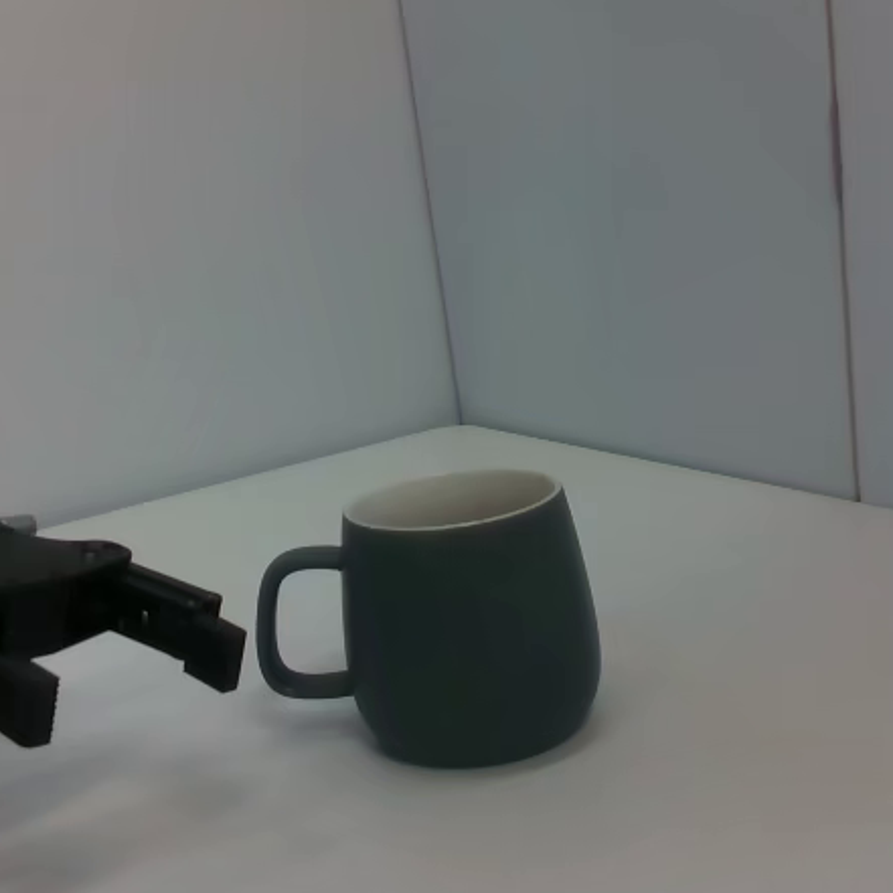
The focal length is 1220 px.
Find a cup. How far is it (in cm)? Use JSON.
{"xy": [472, 640], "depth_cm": 42.6}
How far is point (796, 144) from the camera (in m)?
0.645
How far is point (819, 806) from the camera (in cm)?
37.9
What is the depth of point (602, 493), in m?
0.760
